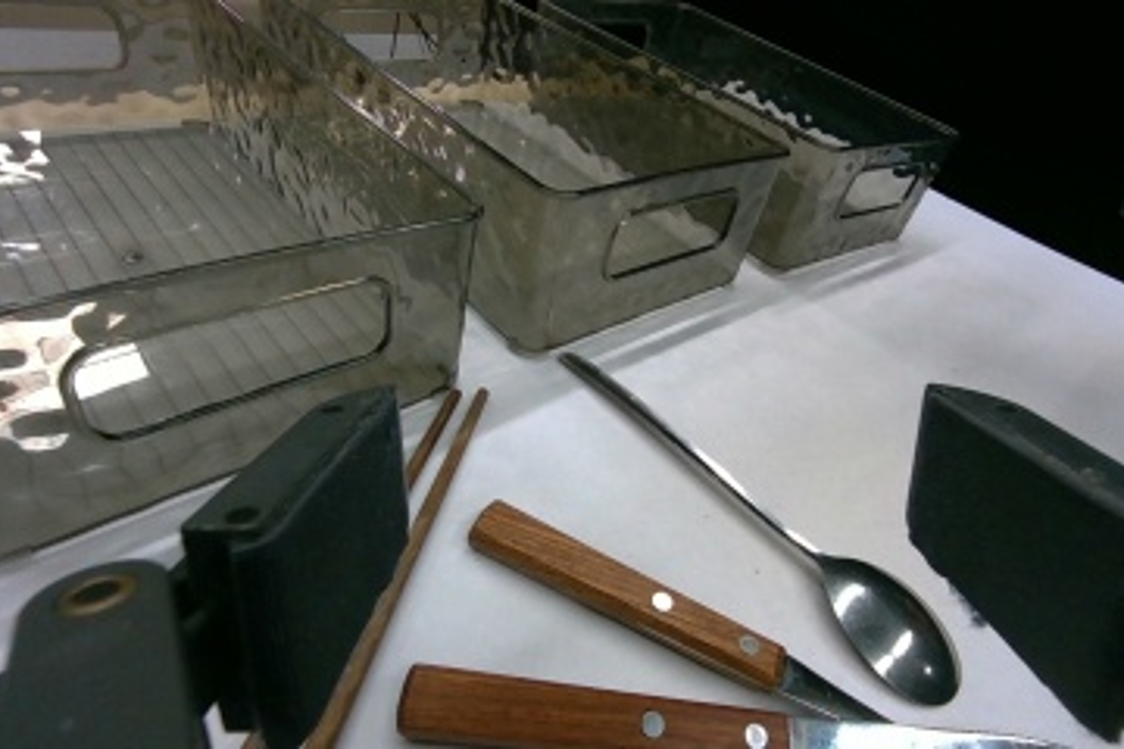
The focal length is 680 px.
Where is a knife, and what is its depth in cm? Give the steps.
Location: (510, 538)
Endpoints: (668, 644), (690, 599)
Apparent span = √((690 − 668)² + (644 − 599)²) = 50 px
Real span ≈ 1.4 cm
Distance from the camera = focal length × real span / apparent span = 680 × 1.4 / 50 = 19.0 cm
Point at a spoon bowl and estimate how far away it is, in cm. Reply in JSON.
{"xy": [894, 631], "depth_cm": 21.8}
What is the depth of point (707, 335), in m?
0.330
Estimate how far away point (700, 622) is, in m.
0.194
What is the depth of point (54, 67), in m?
0.325
